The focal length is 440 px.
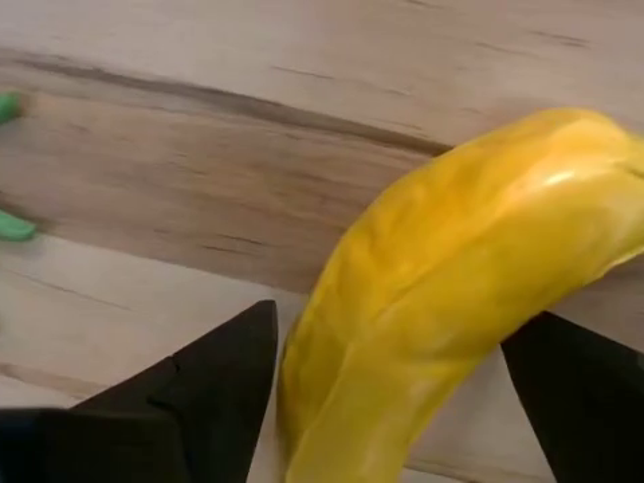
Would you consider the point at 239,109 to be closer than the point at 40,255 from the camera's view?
Yes

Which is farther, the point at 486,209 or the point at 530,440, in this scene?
the point at 530,440

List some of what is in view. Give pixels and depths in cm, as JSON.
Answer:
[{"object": "yellow banana", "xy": [480, 255], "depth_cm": 7.1}]

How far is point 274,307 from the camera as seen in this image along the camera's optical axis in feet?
0.339

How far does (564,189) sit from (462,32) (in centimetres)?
3.6

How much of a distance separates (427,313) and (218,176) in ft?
0.182

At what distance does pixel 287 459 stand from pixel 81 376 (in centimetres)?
7.5

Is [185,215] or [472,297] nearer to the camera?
[472,297]

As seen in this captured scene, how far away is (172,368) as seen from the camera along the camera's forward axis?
0.071 meters

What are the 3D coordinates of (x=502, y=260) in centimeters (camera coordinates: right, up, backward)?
(3.0, -0.3, -7.1)

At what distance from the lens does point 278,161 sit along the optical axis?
0.096 metres

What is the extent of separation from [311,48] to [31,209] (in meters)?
0.078

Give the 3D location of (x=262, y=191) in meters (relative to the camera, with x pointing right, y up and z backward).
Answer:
(-0.013, 0.011, -0.099)

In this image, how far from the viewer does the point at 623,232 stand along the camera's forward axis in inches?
2.72

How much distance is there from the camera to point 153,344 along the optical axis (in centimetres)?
12.2

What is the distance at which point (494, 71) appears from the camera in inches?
3.23

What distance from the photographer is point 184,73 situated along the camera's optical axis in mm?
91

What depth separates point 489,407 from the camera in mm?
114
